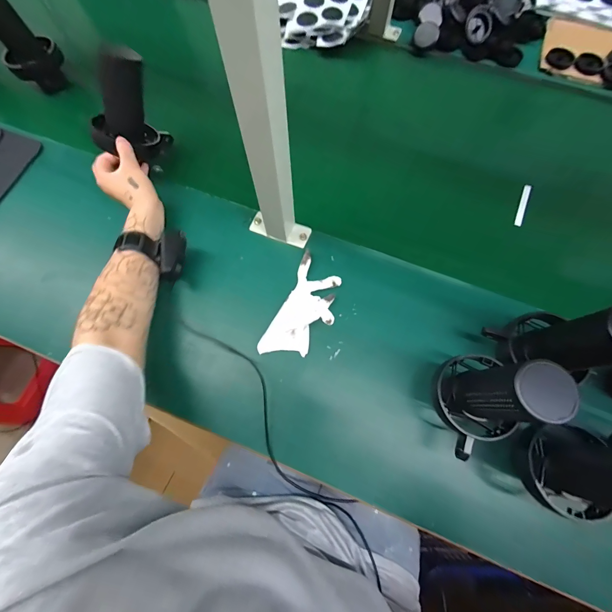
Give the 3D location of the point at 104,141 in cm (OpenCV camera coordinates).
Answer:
(-32.5, -26.4, 47.3)

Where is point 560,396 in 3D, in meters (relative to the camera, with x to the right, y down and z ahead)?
(0.216, 0.076, 0.250)

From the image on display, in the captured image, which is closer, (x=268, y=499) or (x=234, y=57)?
(x=234, y=57)

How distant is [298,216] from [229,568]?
3.048ft

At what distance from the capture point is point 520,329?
1.308ft

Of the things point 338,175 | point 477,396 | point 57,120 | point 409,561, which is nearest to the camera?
point 477,396

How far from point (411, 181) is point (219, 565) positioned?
91.9cm

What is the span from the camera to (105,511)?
204 mm

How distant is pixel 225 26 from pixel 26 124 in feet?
2.518

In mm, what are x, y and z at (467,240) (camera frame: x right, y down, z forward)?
(429, -174, 783)

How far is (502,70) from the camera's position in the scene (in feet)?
2.054

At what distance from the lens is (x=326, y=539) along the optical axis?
40.4cm

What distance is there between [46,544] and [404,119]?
0.978 meters

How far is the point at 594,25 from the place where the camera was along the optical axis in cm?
60.9

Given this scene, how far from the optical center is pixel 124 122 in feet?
1.557

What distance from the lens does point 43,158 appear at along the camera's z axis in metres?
0.544

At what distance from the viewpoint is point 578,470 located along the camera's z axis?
347mm

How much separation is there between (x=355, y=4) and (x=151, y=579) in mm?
985

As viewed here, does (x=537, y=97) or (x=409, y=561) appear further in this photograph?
(x=537, y=97)

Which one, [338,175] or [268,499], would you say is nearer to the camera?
[268,499]

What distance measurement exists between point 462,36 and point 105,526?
0.950 m

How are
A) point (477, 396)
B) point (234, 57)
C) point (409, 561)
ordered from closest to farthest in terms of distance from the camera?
point (234, 57)
point (477, 396)
point (409, 561)

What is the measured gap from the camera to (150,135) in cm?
51.4
